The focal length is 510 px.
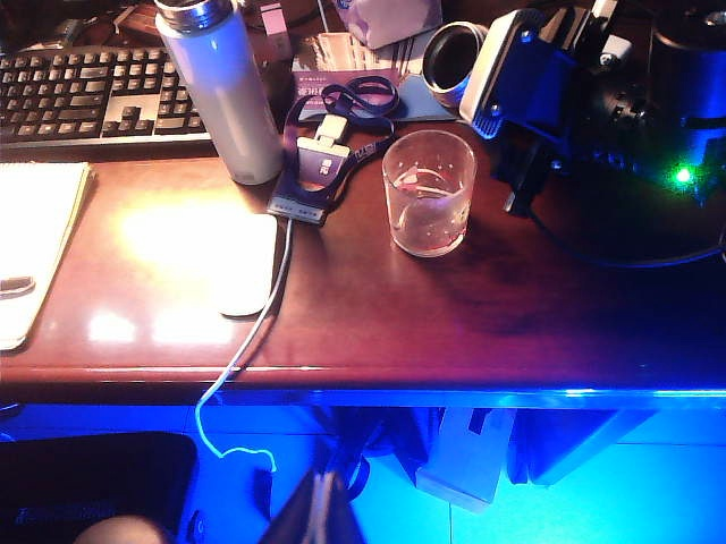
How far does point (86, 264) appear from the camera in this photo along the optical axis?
519 millimetres

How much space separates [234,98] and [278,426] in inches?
41.58

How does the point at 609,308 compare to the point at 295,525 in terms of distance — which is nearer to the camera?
the point at 295,525

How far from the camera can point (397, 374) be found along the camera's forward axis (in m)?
0.44

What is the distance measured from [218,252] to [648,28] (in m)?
0.57

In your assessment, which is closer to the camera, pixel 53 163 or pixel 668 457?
pixel 53 163

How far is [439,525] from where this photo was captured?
1.23 meters

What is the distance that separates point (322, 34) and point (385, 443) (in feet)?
2.96

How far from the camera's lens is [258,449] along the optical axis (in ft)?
4.35

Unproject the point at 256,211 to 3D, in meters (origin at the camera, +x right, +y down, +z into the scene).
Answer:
(-0.121, -0.065, 0.538)

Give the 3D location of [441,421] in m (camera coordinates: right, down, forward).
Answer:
(0.157, 0.335, 1.167)

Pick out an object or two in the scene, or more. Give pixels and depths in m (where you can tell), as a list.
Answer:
- lanyard badge (323, 170): 0.549 m
- white bottle (221, 92): 0.454 m
- keyboard (92, 92): 0.605 m
- glass cup (428, 190)
- notepad (34, 227): 0.535 m
- white mouse (246, 264): 0.496 m

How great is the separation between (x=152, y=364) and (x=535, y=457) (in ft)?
3.15

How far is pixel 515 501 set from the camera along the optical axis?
4.064ft

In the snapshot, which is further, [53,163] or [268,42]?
[268,42]

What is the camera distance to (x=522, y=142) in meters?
0.41

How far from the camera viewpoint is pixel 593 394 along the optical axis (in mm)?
424

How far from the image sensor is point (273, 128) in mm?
528
